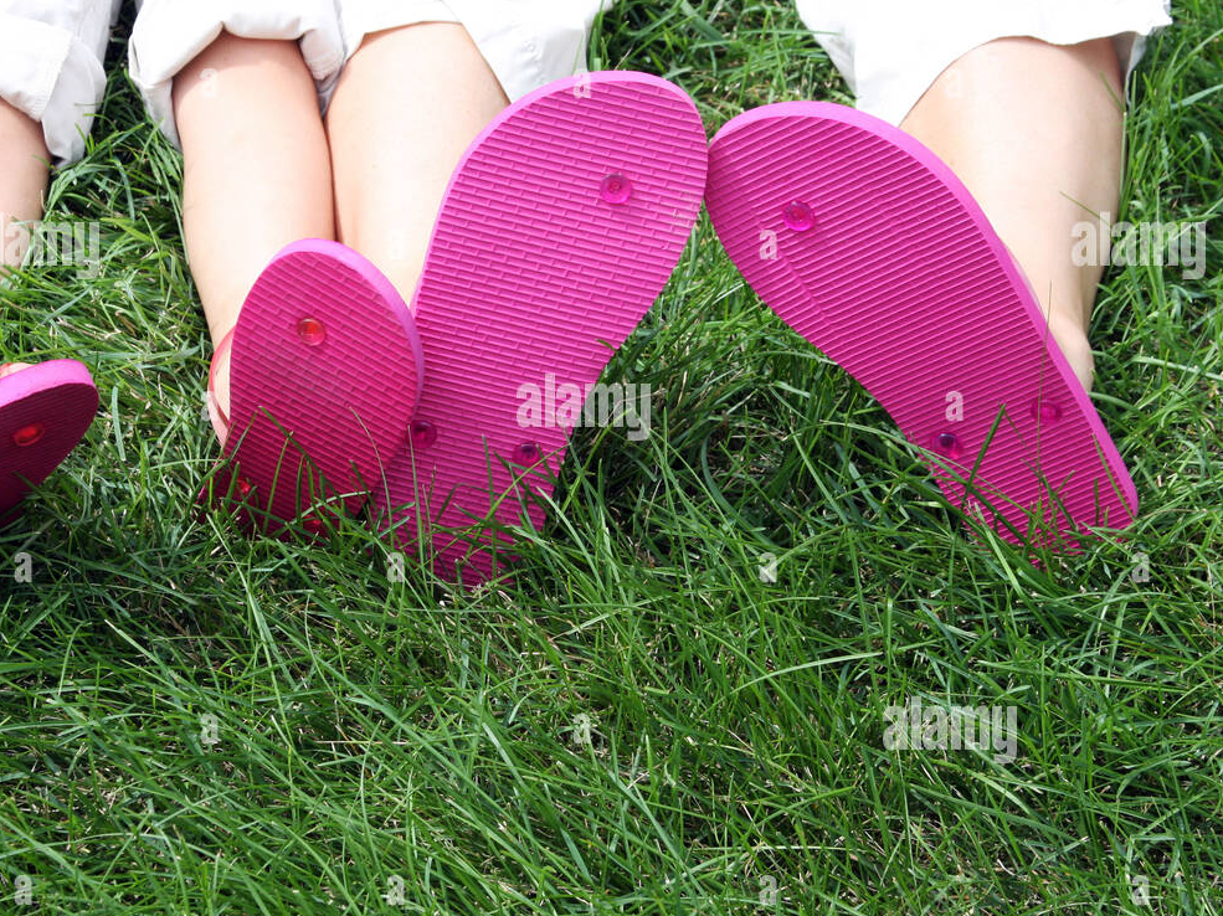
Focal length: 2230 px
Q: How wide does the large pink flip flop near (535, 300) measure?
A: 96 millimetres
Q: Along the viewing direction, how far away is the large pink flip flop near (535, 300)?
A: 997 millimetres
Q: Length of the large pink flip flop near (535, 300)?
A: 235 millimetres
